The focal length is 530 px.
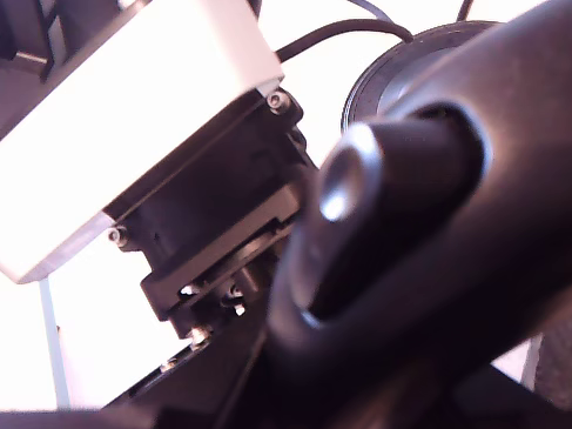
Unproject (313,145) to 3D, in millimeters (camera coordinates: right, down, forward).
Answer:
(19, -49, 373)

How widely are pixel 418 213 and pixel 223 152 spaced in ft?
0.34

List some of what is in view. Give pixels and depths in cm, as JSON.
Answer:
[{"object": "glossy handle", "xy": [531, 141], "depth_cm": 6.2}]

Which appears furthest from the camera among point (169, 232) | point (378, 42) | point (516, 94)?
point (378, 42)

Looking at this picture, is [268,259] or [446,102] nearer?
[446,102]

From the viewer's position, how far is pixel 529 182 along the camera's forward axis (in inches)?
2.45

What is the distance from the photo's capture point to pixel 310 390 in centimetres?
8.9

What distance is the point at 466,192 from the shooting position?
6.7 cm

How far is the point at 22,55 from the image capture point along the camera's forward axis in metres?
0.19

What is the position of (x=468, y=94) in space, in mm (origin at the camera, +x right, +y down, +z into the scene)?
(24, -16, 68)

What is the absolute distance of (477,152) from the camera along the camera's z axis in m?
0.07

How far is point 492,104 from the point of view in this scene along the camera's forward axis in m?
0.07

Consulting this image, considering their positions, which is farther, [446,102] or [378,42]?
[378,42]

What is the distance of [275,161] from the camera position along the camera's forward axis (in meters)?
0.16

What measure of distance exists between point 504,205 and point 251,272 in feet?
0.35

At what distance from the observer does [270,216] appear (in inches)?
6.24

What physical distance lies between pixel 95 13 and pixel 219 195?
0.06 m

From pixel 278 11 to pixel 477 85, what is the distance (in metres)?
0.41
